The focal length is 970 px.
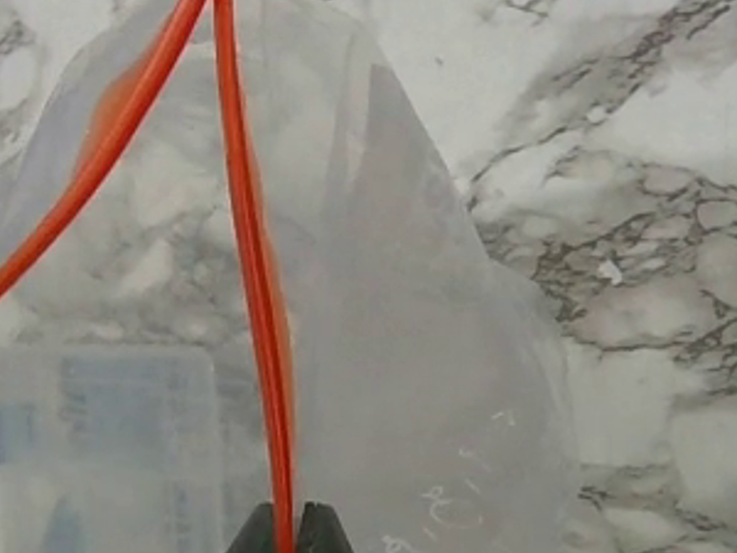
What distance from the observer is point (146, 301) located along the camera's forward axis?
0.43m

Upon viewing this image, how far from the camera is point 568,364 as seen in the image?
0.31 metres

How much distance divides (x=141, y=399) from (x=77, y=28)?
17.3 centimetres

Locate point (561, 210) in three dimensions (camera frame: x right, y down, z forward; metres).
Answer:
(0.060, -0.020, 0.309)

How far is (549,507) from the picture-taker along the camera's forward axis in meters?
0.31

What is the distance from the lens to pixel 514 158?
12.55 inches

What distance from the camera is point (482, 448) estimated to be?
1.067ft

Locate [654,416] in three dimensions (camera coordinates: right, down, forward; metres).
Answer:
(0.086, 0.042, 0.290)

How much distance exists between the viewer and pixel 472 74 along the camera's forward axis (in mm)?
328

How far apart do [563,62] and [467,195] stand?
5.1 centimetres

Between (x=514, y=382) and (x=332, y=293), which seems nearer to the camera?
(x=514, y=382)

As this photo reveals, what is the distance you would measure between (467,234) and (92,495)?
9.50 inches

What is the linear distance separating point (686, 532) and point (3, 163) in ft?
1.24

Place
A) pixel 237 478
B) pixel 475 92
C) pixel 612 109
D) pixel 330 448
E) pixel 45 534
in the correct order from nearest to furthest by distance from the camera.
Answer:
pixel 612 109 < pixel 475 92 < pixel 330 448 < pixel 237 478 < pixel 45 534

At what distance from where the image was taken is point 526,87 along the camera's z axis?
316 millimetres

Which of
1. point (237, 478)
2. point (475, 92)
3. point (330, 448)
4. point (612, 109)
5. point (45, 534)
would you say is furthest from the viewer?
point (45, 534)

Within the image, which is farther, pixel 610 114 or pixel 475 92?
pixel 475 92

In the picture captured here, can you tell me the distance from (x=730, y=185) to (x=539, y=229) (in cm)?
6.0

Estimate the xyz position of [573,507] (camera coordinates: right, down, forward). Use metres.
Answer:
(0.066, 0.074, 0.305)

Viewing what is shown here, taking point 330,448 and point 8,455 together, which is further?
point 8,455

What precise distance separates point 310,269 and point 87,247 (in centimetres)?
14.6

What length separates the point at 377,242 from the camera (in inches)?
13.72

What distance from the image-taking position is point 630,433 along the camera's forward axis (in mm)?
295
